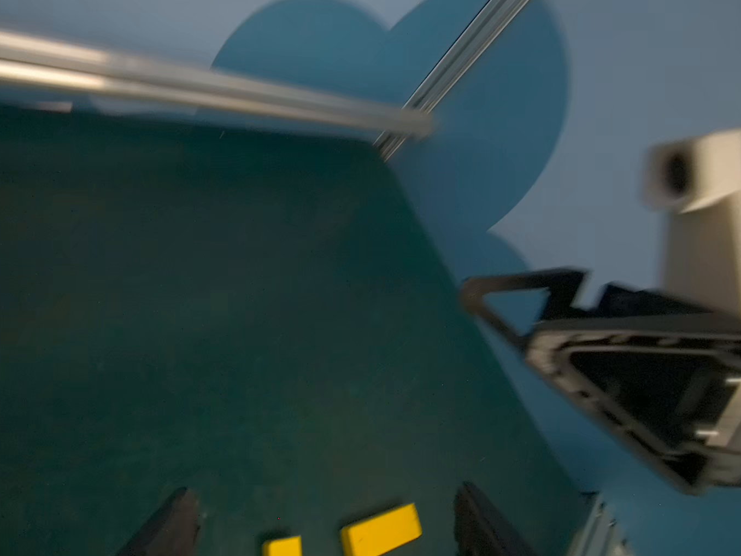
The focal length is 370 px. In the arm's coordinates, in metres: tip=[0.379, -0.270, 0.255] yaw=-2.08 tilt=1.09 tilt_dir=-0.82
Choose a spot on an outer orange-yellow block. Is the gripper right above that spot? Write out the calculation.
Outer orange-yellow block: at (389, 530)
Spot straight below the gripper: (158, 500)
Error right in the picture ~ 0.220 m
Error up in the picture ~ -0.023 m
Picture right, in the arm's axes = (cos(yaw), sin(yaw)) = (cos(-2.08), sin(-2.08)) = (-0.487, -0.873)
Picture up, in the arm's axes = (-sin(yaw), cos(yaw)) = (0.873, -0.487)
Move = error right * picture right + error up * picture up = 0.220 * (-0.487, -0.873) + (-0.023) * (0.873, -0.487) = (-0.127, -0.181) m
Target = tip + move = (0.379, -0.270) + (-0.127, -0.181) = (0.252, -0.451) m
Distance to move = sqrt((-0.127)**2 + (-0.181)**2) = 0.221 m
Lined up (within 0.02 m)? 0.221 >= 0.02, so no
